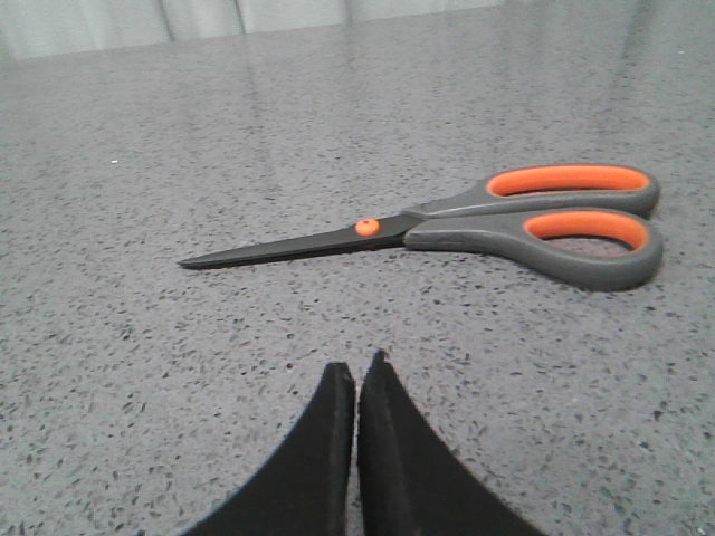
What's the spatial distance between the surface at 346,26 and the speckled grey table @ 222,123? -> 233 mm
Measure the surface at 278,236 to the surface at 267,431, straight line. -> 105 mm
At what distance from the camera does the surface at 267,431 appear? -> 164 mm
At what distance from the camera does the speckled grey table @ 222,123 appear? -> 374 mm
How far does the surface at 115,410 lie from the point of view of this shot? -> 177 mm
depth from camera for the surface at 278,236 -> 250 mm
